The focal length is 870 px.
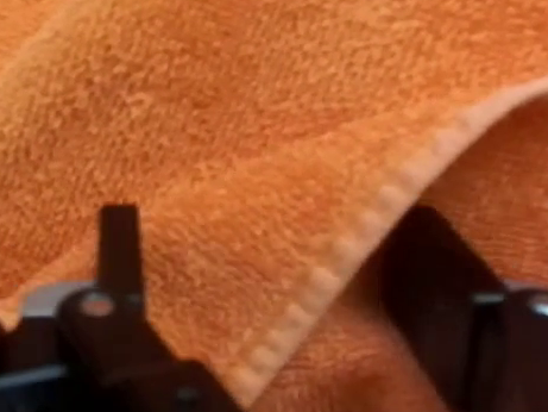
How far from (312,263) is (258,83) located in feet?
0.148

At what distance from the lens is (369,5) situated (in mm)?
173

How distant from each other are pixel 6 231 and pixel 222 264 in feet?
0.176

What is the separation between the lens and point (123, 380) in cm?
10.1

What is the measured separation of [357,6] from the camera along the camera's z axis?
0.568ft

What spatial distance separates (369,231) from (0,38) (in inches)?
4.02

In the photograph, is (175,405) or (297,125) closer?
(175,405)

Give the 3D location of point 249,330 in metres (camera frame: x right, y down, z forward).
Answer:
(-0.004, 0.021, 0.147)

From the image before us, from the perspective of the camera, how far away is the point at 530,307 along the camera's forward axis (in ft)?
0.441

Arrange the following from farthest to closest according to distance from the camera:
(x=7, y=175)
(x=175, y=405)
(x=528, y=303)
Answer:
1. (x=7, y=175)
2. (x=528, y=303)
3. (x=175, y=405)

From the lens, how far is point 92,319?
0.395ft

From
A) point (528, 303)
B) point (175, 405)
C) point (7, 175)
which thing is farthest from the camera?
point (7, 175)

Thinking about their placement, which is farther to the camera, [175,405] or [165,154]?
[165,154]

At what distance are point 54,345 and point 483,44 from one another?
9.8 centimetres

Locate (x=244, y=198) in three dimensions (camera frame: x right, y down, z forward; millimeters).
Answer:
(-5, -1, 152)

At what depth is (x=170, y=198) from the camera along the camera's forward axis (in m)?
0.169

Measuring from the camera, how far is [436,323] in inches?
6.02

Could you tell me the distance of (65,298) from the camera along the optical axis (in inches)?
4.97

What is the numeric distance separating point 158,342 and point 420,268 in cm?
5.9

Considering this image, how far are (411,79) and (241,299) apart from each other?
2.12 inches

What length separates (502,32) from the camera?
0.558 ft

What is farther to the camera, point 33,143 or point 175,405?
point 33,143

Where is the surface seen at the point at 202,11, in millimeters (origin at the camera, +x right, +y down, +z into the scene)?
(-14, -38, 170)
